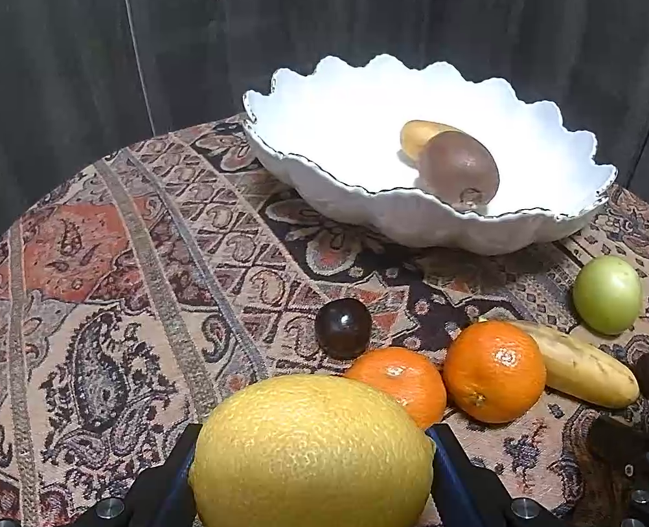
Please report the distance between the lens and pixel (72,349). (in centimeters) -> 19.1 cm.
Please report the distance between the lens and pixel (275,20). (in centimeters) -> 44.8 cm.
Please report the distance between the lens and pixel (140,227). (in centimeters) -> 27.4 cm.
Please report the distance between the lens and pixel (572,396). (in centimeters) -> 17.4 cm.
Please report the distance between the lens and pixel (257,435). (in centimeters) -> 7.3 cm.
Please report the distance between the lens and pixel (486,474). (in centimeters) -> 7.6 cm.
